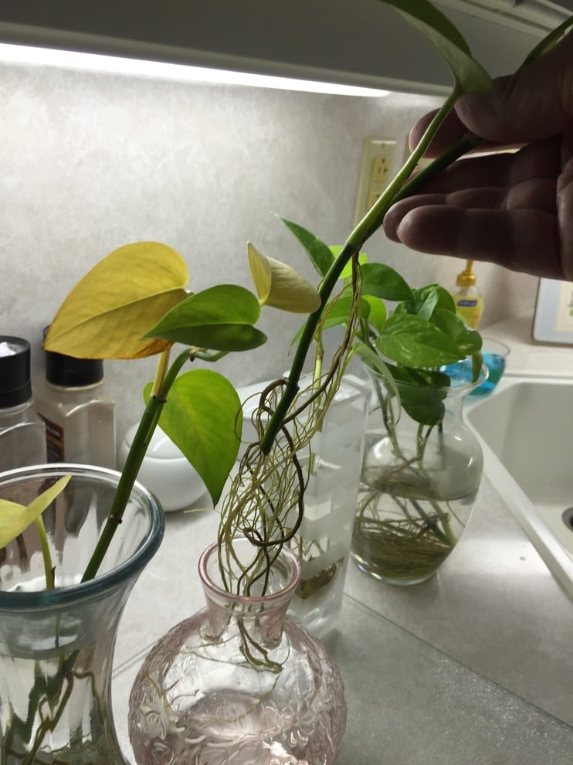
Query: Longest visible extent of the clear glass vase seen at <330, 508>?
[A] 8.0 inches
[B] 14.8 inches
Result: [A] 8.0 inches
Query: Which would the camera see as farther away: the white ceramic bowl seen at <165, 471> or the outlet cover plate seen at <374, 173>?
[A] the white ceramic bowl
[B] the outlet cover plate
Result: [B] the outlet cover plate
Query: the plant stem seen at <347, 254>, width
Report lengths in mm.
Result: 6 millimeters
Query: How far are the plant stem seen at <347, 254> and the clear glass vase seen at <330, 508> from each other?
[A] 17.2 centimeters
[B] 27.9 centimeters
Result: [B] 27.9 centimeters
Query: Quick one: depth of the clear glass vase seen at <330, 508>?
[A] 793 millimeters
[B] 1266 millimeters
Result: [A] 793 millimeters
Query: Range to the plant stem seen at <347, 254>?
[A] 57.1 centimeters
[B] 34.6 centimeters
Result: [A] 57.1 centimeters
